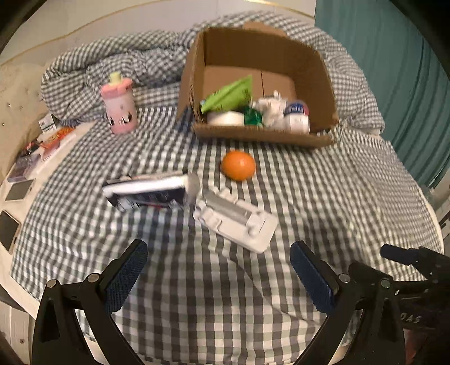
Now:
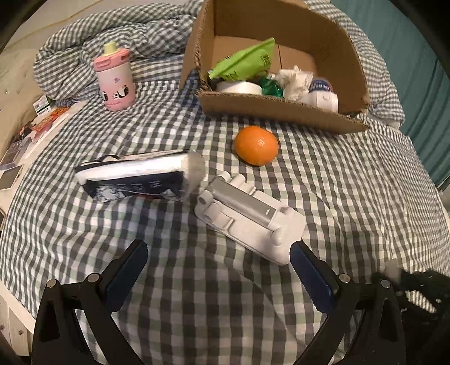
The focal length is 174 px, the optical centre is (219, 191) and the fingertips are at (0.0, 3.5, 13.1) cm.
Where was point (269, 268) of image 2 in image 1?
[250, 255]
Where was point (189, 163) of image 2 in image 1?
[189, 181]
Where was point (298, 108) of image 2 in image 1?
[272, 133]
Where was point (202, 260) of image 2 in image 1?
[199, 250]
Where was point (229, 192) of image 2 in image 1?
[218, 201]
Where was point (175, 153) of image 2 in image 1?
[178, 174]
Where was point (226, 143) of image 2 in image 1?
[215, 164]
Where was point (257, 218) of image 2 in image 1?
[239, 219]
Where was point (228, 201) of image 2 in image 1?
[217, 208]
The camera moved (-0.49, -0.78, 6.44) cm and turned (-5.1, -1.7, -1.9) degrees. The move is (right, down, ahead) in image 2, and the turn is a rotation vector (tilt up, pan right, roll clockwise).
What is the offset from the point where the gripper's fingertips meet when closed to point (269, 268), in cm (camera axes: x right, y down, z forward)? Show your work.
In image 1: (250, 255)
Lens distortion: too large to triangulate
Estimated depth ≈ 14.5 cm
Right of the camera ≈ 4.7 cm
Down from the camera ≈ 7.2 cm
From the fingertips = (right, down, depth) - fingertips = (4.7, 7.2, 14.5) - (0.0, 3.5, 13.1) = (4.7, 3.7, 1.4) cm
Between the fingers? no
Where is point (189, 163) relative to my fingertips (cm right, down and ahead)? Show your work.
In image 1: (189, 181)
Lens distortion: small
Corrected for the turn = (189, 181) rotated by (5.1, 1.7, 1.9) degrees = (195, 165)
Shift in x = 195 - 189 = 6 px, too small to triangulate
Estimated depth ≈ 13.7 cm
Right of the camera = (x - centre x) · depth / focal length = (189 - 219) · 13.7 / 174 = -2.4 cm
Down from the camera = (y - centre y) · depth / focal length = (163 - 191) · 13.7 / 174 = -2.2 cm
From the fingertips = (right, down, depth) - fingertips = (-2.4, -2.2, 13.7) - (0.0, 3.5, 13.1) = (-2.4, -5.7, 0.6) cm
Between the fingers? no
